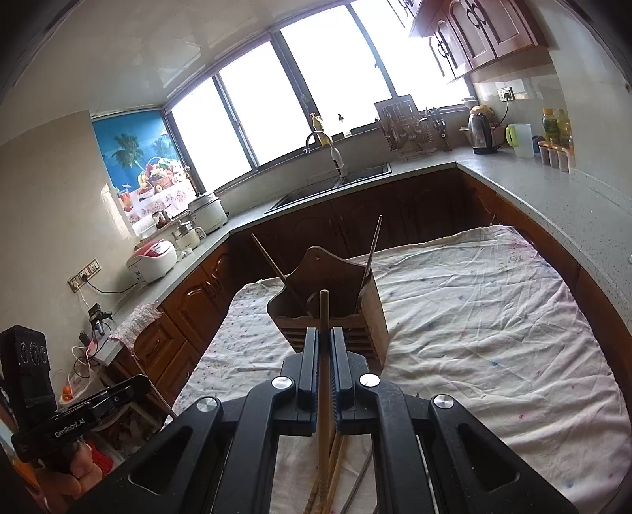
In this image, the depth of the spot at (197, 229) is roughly five feet.
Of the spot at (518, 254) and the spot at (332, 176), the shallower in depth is the spot at (518, 254).
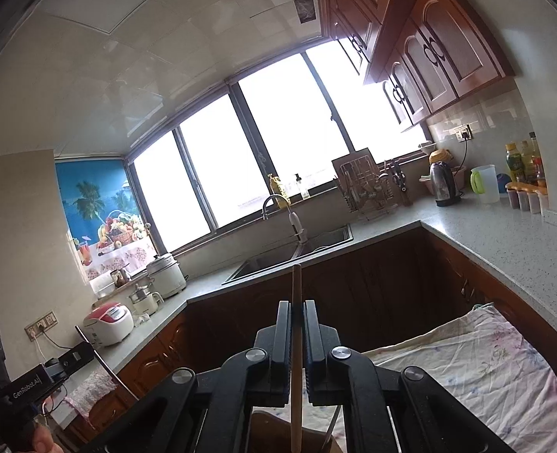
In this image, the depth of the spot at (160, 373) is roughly three feet.
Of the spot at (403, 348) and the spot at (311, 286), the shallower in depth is the spot at (403, 348).
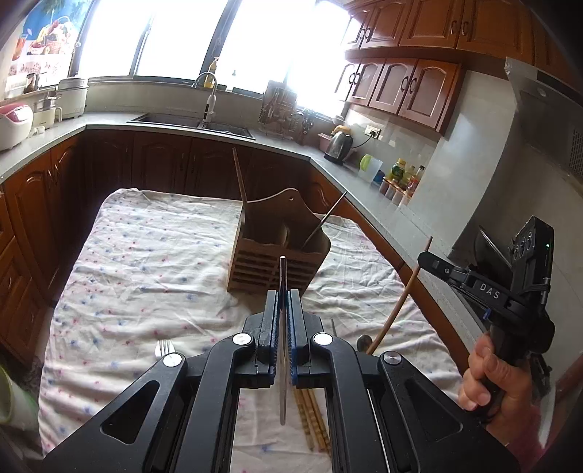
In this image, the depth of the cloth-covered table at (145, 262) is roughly one foot.
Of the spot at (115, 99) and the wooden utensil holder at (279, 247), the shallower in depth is the wooden utensil holder at (279, 247).
